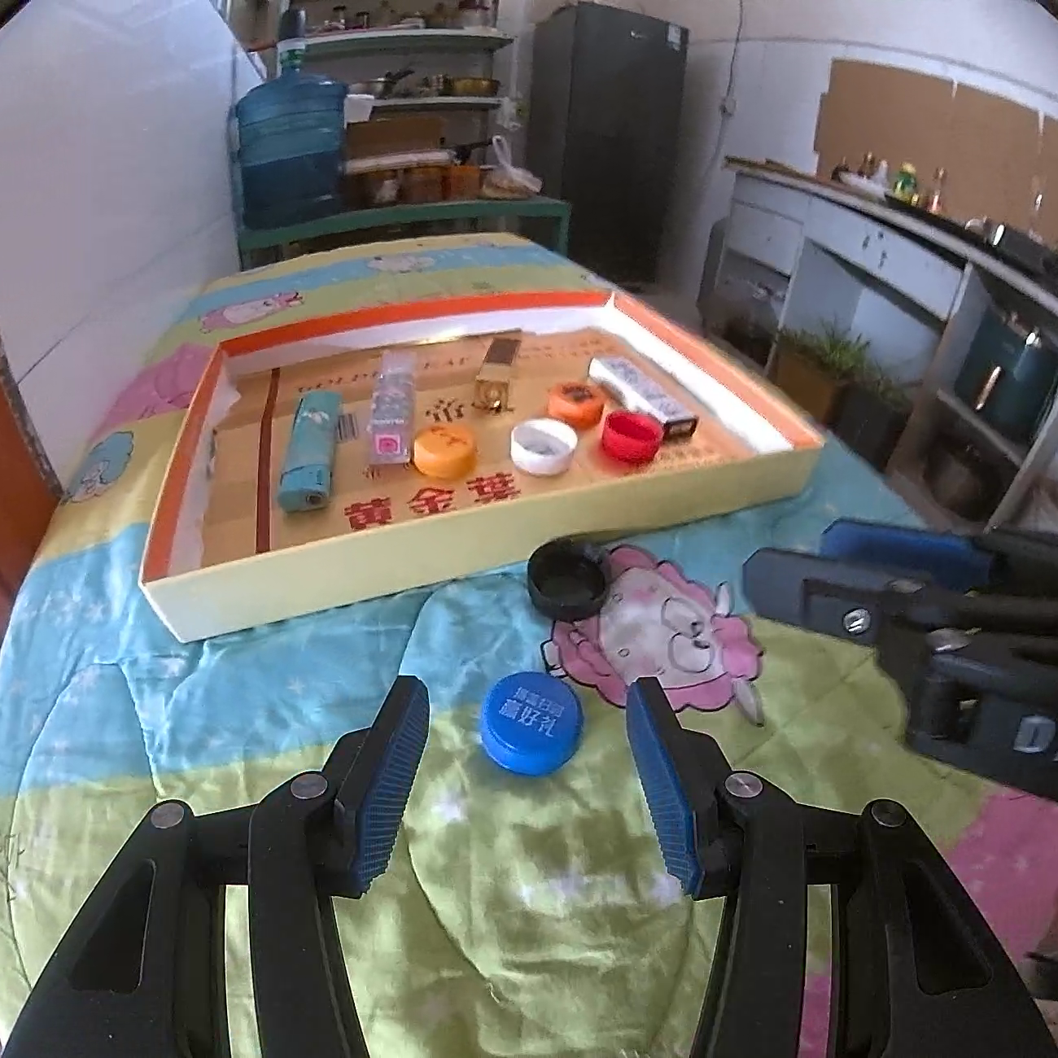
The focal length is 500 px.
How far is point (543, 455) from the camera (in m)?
0.22
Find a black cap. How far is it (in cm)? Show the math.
Pixel: (570, 583)
Edge pixels: (568, 538), (568, 622)
Size in pixels = 622 - 538 = 84 px
True size ≈ 3.1 cm
Distance = focal length · true size / size in pixels = 500 · 3.1 / 84 = 18.5 cm
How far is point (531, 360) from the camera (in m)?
0.31
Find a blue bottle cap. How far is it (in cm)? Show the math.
Pixel: (533, 733)
Edge pixels: (480, 716), (582, 731)
Size in pixels = √((582 - 480)² + (731 - 716)²) = 103 px
True size ≈ 2.9 cm
Distance = focal length · true size / size in pixels = 500 · 2.9 / 103 = 14.1 cm
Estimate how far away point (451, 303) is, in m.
0.32
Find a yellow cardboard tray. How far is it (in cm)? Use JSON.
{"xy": [346, 591], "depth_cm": 16.3}
